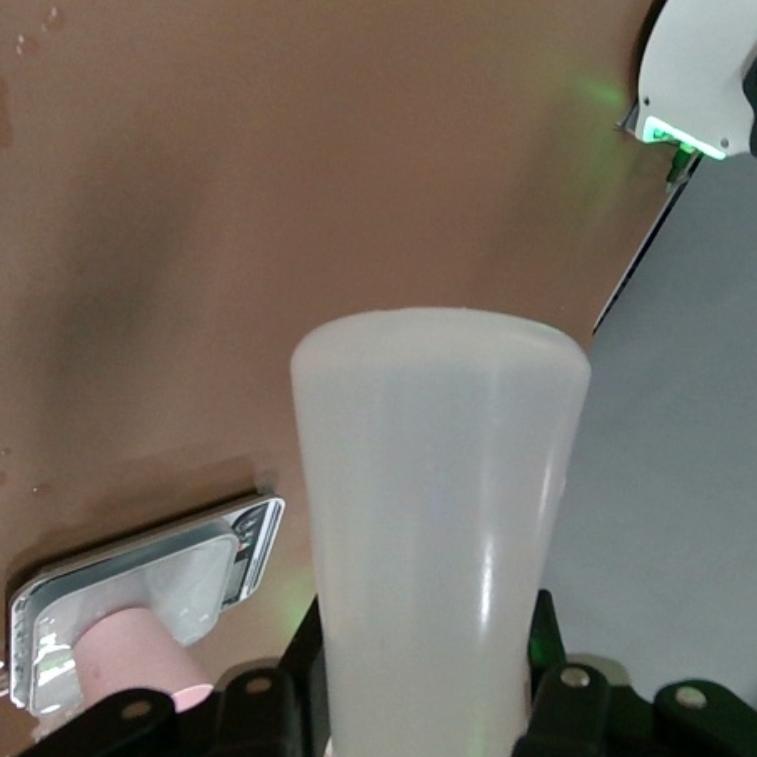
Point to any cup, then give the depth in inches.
(127, 652), 17.1 in
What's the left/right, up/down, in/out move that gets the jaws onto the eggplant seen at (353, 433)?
I don't see an eggplant.
